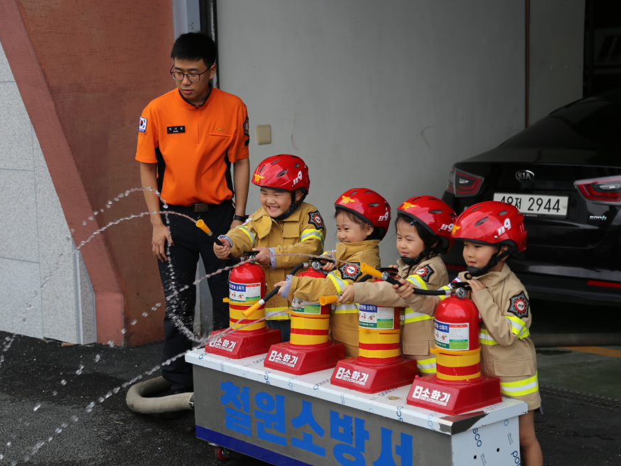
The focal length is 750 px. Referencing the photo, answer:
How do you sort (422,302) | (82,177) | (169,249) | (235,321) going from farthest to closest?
1. (82,177)
2. (169,249)
3. (235,321)
4. (422,302)

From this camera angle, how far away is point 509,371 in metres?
3.01

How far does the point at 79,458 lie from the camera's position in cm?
378

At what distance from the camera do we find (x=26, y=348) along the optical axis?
5.81 metres

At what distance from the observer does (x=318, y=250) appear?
4.02m

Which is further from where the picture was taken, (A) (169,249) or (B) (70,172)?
(B) (70,172)

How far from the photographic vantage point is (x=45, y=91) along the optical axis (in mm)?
5144

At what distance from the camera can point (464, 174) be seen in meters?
5.43

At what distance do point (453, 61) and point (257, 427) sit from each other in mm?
5209

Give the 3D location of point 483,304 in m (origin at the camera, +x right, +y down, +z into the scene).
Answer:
(0.68, 0.28, 2.95)

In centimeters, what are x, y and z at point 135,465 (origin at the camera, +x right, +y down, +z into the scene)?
(-86, 114, 367)

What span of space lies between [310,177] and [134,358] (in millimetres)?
2089

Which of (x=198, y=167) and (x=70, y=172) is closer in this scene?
(x=198, y=167)

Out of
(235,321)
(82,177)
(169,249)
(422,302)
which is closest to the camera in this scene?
(422,302)

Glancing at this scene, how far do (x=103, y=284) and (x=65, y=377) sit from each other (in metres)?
0.84

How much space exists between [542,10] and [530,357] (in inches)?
275

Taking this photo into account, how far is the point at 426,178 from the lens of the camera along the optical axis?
7.42 meters

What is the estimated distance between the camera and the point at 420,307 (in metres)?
3.09

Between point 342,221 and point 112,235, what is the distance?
244cm

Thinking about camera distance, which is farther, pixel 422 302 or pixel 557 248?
pixel 557 248

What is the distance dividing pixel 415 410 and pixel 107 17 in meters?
3.82

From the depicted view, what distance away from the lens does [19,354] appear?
223 inches

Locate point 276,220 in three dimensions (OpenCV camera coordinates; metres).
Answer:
(-0.18, -0.07, 4.07)
